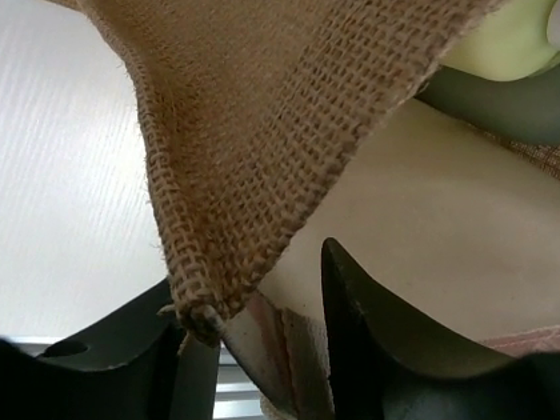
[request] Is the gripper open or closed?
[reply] Open, with its fingers apart.
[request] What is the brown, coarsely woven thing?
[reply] It is a piece of burlap-like fabric.
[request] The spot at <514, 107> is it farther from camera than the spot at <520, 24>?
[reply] Yes
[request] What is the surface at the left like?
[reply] It is a smooth, white surface.
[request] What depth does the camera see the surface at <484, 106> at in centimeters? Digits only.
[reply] 33.4
